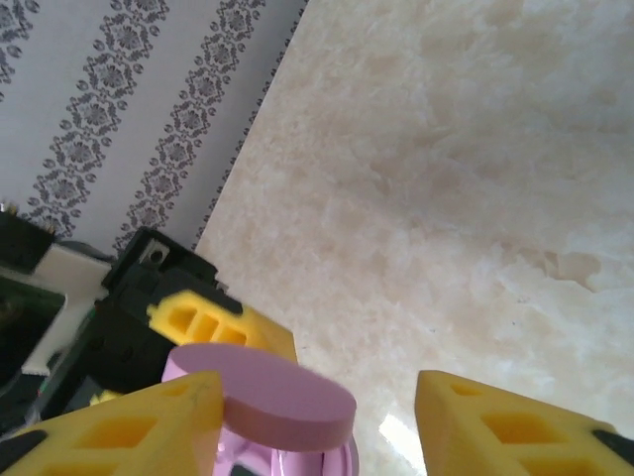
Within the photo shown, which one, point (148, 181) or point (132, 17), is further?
point (148, 181)

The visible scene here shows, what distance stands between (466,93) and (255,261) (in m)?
0.345

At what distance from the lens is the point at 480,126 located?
1.276 ft

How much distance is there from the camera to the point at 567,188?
32.5cm

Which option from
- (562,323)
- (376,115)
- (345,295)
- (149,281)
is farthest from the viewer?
(376,115)

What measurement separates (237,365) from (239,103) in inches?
26.24

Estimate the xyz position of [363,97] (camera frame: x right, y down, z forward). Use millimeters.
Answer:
(59, -187, 505)

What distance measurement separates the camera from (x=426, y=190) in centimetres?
41.1

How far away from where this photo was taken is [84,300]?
169mm

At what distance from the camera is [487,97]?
15.41 inches

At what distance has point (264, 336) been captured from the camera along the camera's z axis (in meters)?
0.148

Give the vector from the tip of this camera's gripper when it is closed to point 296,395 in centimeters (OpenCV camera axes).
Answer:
(-0.6, 0.4, 0.8)

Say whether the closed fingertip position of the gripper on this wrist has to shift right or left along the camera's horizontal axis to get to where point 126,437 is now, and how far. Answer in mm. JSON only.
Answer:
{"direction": "left", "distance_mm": 36}

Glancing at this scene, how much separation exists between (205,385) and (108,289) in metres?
0.119

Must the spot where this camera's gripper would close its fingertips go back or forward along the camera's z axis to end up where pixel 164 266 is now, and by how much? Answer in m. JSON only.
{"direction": "forward", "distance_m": 0.097}

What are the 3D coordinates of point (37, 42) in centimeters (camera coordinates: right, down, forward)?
(-36.0, -25.7, 49.6)

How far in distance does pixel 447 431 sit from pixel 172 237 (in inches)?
27.67

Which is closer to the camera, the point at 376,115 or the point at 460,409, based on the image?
the point at 460,409

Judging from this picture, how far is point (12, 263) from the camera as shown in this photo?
0.134 meters

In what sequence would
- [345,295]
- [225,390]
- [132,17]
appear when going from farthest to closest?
1. [132,17]
2. [345,295]
3. [225,390]

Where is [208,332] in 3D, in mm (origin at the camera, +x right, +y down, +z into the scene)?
(-43, 35, 152)

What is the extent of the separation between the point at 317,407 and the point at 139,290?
10.0cm

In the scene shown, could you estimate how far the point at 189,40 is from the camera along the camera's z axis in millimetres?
612

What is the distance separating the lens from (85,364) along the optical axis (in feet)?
0.529

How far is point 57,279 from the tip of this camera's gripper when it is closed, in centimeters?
12.5

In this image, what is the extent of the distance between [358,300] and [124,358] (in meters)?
0.290

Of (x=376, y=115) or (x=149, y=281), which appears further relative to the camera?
(x=376, y=115)
